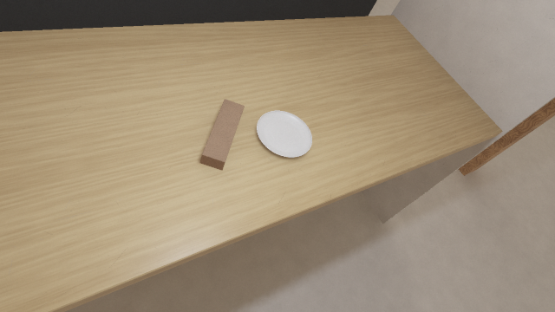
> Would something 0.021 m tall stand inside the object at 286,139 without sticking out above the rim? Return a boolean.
False
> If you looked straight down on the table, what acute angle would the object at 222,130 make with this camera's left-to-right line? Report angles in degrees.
80 deg.
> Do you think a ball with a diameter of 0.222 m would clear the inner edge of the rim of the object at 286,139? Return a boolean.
False
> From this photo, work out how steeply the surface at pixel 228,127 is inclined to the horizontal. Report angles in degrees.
0 deg.
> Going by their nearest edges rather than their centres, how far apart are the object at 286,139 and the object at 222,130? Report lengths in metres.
0.041 m.
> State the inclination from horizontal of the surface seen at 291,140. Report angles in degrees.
0 deg.
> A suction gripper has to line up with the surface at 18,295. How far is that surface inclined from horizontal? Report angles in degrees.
0 deg.
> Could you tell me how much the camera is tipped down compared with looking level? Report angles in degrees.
50 deg.
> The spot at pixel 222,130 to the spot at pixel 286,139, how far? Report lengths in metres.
0.163 m.
